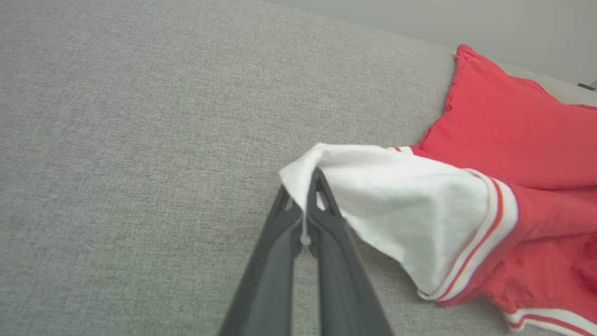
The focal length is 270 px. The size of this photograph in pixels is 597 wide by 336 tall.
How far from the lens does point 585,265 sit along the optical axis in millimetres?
185

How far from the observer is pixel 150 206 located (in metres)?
0.148

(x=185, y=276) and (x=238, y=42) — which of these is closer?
(x=185, y=276)

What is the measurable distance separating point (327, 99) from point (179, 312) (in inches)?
7.22

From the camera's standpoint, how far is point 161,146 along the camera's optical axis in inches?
6.66

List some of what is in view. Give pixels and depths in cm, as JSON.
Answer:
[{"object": "sleeve", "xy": [400, 200], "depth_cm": 12.6}]

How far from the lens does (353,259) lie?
69 millimetres

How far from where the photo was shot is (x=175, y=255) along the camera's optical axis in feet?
0.454

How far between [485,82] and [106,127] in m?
0.384

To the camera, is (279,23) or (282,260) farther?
(279,23)

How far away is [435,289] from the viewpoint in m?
0.147

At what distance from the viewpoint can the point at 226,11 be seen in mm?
291

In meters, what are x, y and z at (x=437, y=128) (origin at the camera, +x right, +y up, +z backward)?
(0.123, 0.035, -0.238)

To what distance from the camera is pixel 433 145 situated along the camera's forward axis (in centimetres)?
22.3

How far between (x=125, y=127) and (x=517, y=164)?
0.308 m

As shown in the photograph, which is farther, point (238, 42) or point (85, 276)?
point (238, 42)

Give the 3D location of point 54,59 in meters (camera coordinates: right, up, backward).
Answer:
(-0.187, 0.083, -0.194)

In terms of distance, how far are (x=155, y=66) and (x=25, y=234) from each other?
0.466 ft
